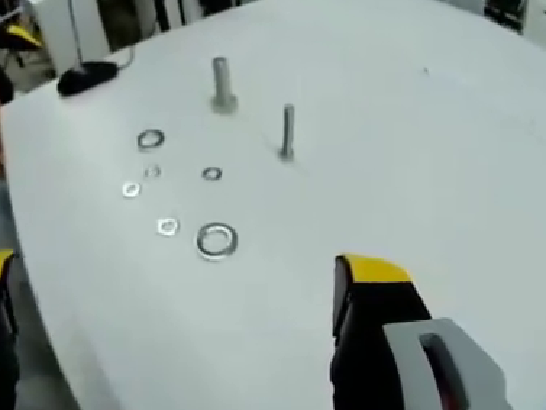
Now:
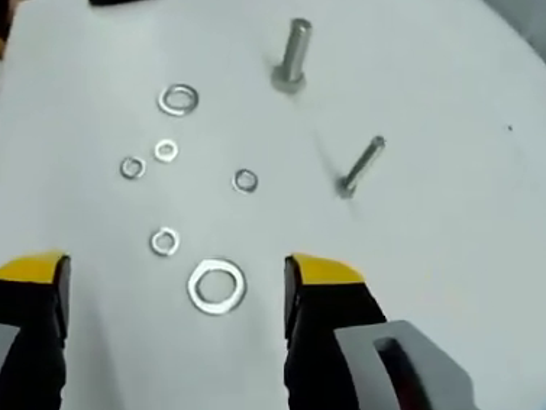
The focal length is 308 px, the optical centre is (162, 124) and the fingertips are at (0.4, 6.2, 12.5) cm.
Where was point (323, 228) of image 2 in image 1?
[277, 186]
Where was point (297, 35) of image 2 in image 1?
[219, 69]
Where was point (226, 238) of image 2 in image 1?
[211, 211]
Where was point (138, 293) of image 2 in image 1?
[160, 264]
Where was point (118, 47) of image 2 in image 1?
[92, 119]
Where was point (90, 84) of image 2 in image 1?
[81, 149]
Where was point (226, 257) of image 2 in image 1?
[215, 222]
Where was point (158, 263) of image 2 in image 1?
[167, 241]
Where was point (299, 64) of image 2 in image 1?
[227, 89]
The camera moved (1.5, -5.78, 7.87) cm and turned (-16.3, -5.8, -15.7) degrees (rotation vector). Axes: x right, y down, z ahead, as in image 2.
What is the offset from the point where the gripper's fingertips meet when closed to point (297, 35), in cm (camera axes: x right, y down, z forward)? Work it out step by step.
Match in image 1: (219, 69)
Lens distortion: too large to triangulate
Depth by eye: about 21.3 cm
Right of the camera: about 10.3 cm
Down from the camera: about -6.8 cm
From the fingertips = (right, down, depth) - fingertips = (10.3, -6.8, 21.3) - (0.4, 6.2, 12.5) = (9.9, -13.0, 8.8) cm
Between the fingers? no
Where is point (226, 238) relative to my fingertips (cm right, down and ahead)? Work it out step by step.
Match in image 1: (211, 211)
Lens distortion: small
With the camera's turn undone = (211, 211) rotated by (16.3, 5.8, 15.7) degrees = (227, 137)
Disparity in y = 137 - 238 = -101 px
Pixels from centre = 137 - 124 = 13 px
Depth = (focal length * move down - pixels from centre * move ahead) / disparity = (308 * (-5.78) - 13 * 7.87) / (-101) = (-1780.24 - 102.31) / (-101) = -1882.55 / (-101) = 18.6 cm
Right of the camera: about 4.1 cm
Down from the camera: about 7.3 cm
From the fingertips = (right, down, depth) - fingertips = (4.1, 7.3, 18.6) - (0.4, 6.2, 12.5) = (3.7, 1.1, 6.1) cm
Between the fingers? no
